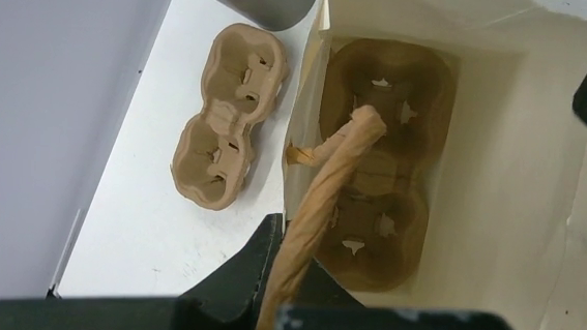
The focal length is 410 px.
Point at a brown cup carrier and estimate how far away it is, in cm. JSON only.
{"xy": [244, 72], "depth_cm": 50.3}
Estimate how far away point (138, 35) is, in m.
0.62
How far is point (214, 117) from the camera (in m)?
0.48
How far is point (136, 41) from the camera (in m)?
0.62
